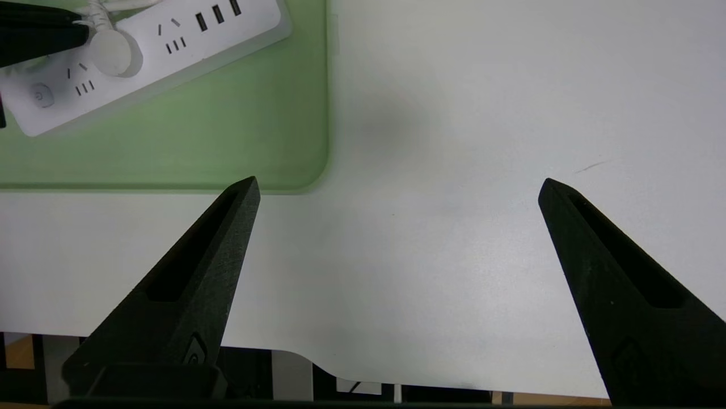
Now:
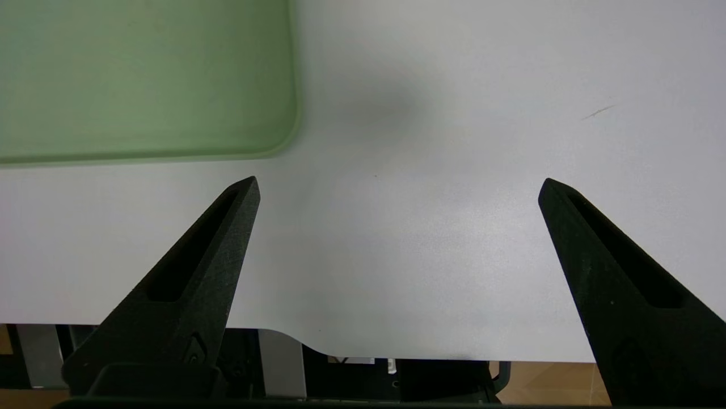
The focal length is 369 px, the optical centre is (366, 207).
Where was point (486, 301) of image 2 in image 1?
[490, 331]
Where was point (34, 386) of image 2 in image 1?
[50, 401]
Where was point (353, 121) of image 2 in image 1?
[375, 164]
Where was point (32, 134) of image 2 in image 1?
[95, 164]
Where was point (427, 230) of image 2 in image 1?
[437, 263]
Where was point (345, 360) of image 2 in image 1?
[353, 388]
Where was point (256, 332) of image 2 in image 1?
[270, 355]
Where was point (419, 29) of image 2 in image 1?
[435, 90]
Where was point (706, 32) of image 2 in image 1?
[678, 103]
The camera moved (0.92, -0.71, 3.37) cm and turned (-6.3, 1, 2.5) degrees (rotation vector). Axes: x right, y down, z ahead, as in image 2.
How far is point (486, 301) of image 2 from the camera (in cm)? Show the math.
In image 1: (490, 331)
Lens distortion: small
Without the rotation = (490, 331) rotated by (6.3, -1, -2.5) degrees = (484, 282)
Shift in y = 282 - 301 = -19 px
Pixels from centre = 282 - 207 = 75 px
Depth = (focal length * move down - pixels from centre * move ahead) / shift = (369 * (-0.71) - 75 * 3.37) / (-19) = (-261.99 - 252.75) / (-19) = -514.74 / (-19) = 27.1 cm
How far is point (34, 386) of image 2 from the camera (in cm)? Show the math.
In image 1: (50, 401)
Lens distortion: small
Without the rotation = (50, 401) rotated by (6.3, -1, -2.5) degrees = (63, 367)
Shift in x = 63 - 34 = 29 px
Pixels from centre = 63 - 366 = -303 px
Depth = (focal length * move right - pixels from centre * move ahead) / shift = (369 * 0.92 - (-303) * 3.37) / 29 = (339.48 - (-1021.11)) / 29 = 1360.59 / 29 = 46.9 cm
